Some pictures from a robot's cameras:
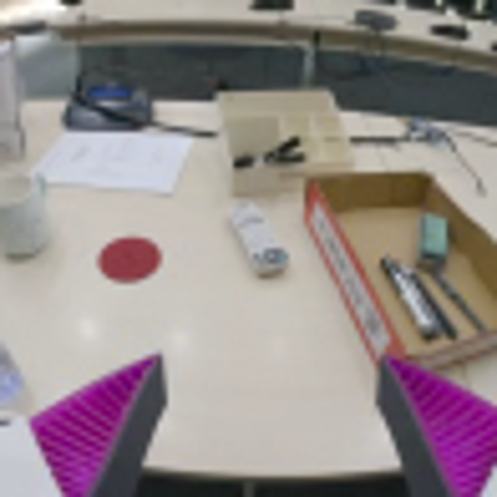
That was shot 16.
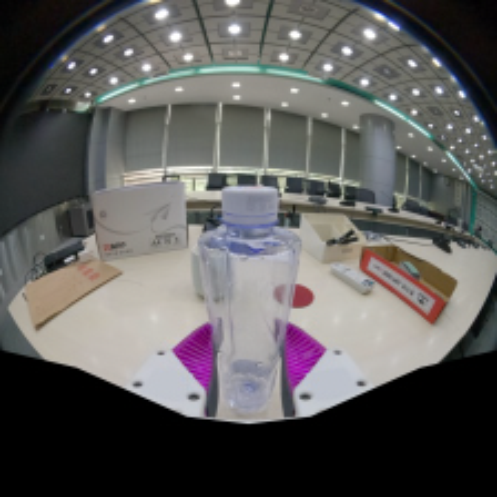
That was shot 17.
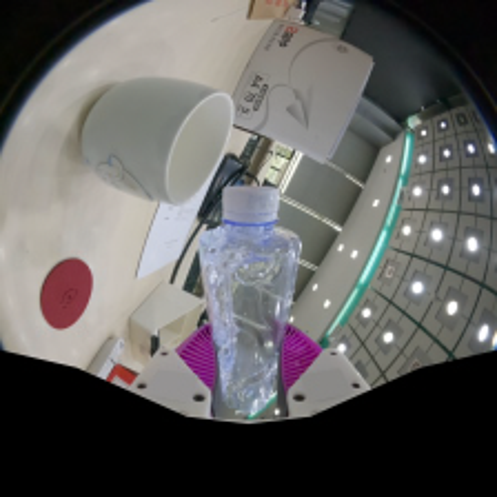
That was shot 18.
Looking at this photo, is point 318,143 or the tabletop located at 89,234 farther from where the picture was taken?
point 318,143
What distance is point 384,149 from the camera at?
360.0 cm
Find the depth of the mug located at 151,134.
7.3 cm
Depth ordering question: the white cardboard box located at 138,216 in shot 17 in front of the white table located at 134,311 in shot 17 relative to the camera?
no
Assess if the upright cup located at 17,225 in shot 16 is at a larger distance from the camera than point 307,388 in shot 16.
yes
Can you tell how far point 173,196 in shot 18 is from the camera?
11.1 cm
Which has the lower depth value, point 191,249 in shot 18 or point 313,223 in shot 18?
point 191,249 in shot 18
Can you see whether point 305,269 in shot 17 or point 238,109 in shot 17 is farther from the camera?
point 238,109 in shot 17
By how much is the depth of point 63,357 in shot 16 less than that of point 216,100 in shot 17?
338.6 cm
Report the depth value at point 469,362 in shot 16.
49.5 cm
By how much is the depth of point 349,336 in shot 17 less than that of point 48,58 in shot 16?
326.6 cm
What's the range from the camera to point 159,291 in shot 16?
57.5 cm
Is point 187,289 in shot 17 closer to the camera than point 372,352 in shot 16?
yes
